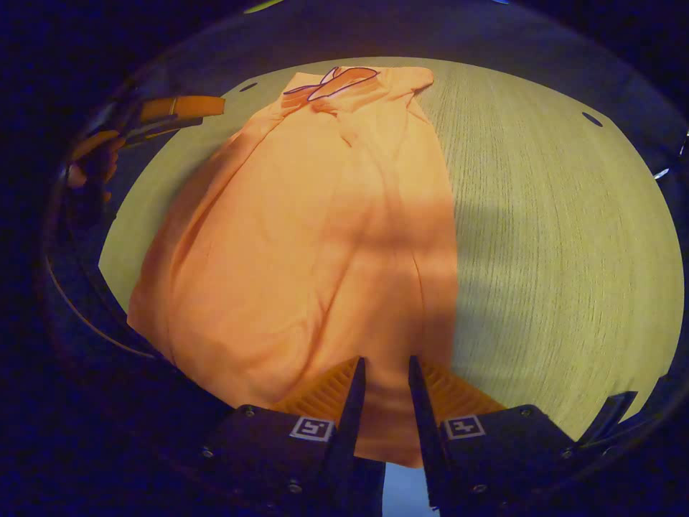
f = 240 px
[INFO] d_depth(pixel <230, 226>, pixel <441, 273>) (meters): 0.049
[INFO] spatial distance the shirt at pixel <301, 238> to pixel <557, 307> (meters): 0.203
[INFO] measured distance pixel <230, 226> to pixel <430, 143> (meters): 0.201
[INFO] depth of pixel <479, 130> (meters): 0.180
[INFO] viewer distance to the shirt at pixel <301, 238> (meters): 0.169
